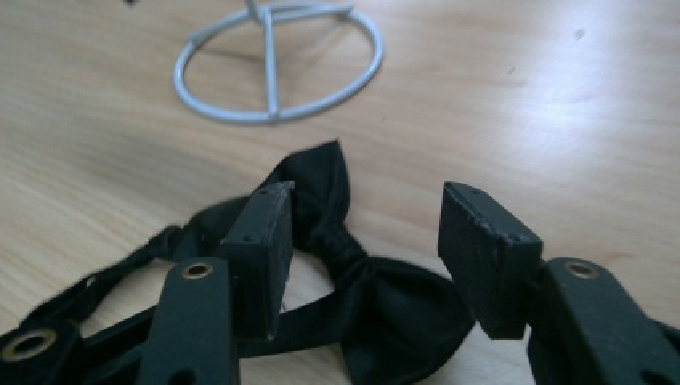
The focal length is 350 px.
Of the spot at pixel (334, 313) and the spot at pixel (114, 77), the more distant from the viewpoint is the spot at pixel (114, 77).
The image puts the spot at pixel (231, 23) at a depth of 26.2 cm.
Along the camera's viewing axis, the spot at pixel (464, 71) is 20.6 cm out.
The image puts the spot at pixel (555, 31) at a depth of 22.5 cm.
